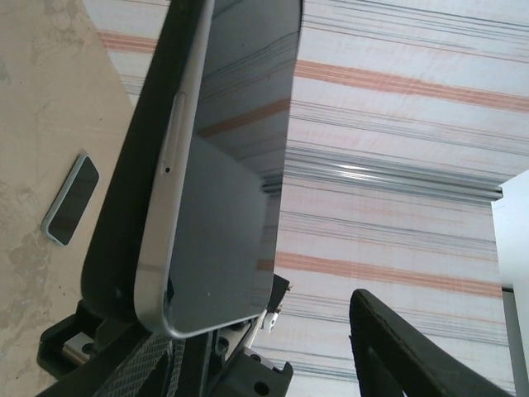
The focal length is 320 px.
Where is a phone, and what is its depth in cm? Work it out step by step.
Location: (63, 217)
Edge pixels: (52, 239), (91, 160)
Apparent size = √((91 - 52)² + (239 - 160)²) = 88 px
Physical size ≈ 15.0 cm
Depth = focal length · physical size / apparent size = 320 · 15.0 / 88 = 54.5 cm
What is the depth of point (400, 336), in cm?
7.2
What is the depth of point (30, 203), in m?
0.449
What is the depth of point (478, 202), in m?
0.850
